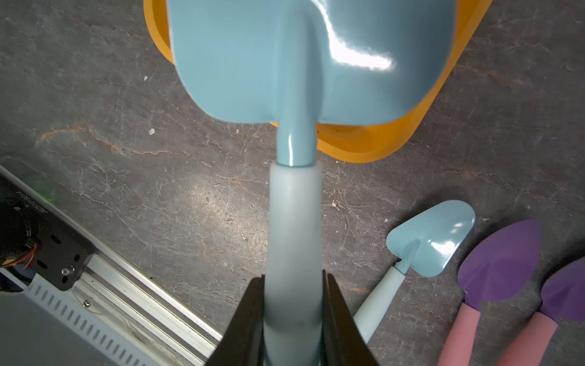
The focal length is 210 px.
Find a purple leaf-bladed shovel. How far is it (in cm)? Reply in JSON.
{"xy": [496, 268], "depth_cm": 23.3}
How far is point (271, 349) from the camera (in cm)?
7.2
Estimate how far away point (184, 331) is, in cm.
27.8
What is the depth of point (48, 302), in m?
0.284
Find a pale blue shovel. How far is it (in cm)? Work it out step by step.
Location: (425, 240)
Endpoints: (366, 299), (467, 203)
Size in pixels = √((467 - 366)² + (299 - 203)²) = 139 px
Actual size ≈ 15.0 cm
Depth = focal length × actual size / size in pixels = 210 × 15.0 / 139 = 22.7 cm
